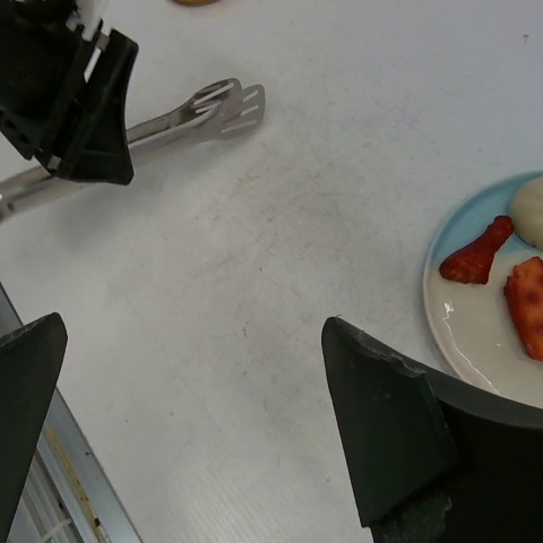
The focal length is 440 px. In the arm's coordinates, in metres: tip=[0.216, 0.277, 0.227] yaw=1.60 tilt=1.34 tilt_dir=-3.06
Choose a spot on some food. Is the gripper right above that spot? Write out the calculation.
Food: at (541, 306)
Spot straight below the gripper: (268, 417)
Gap right in the picture: about 0.189 m
Gap up in the picture: about 0.061 m
Picture right, in the arm's axes = (cos(yaw), sin(yaw)) = (cos(1.60), sin(1.60)) = (-0.029, 1.000)
Picture up, in the arm's axes = (-sin(yaw), cos(yaw)) = (-1.000, -0.029)
Move = gap right * picture right + gap up * picture up = 0.189 * (-0.029, 1.000) + 0.061 * (-1.000, -0.029) = (-0.066, 0.187) m
Target = tip + move = (0.216, 0.277) + (-0.066, 0.187) = (0.150, 0.464) m
Distance to move = sqrt((-0.066)^2 + 0.187^2) = 0.198 m
Lined up (within 0.02 m)? 0.198 >= 0.02, so no
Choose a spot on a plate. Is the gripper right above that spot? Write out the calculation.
Plate: at (465, 334)
Spot straight below the gripper: (268, 417)
Gap right in the picture: about 0.148 m
Gap up in the picture: about 0.053 m
Picture right, in the arm's axes = (cos(yaw), sin(yaw)) = (cos(1.60), sin(1.60)) = (-0.029, 1.000)
Picture up, in the arm's axes = (-sin(yaw), cos(yaw)) = (-1.000, -0.029)
Move = gap right * picture right + gap up * picture up = 0.148 * (-0.029, 1.000) + 0.053 * (-1.000, -0.029) = (-0.057, 0.146) m
Target = tip + move = (0.216, 0.277) + (-0.057, 0.146) = (0.159, 0.423) m
Distance to move = sqrt((-0.057)^2 + 0.146^2) = 0.157 m
Lined up (within 0.02 m)? 0.157 >= 0.02, so no
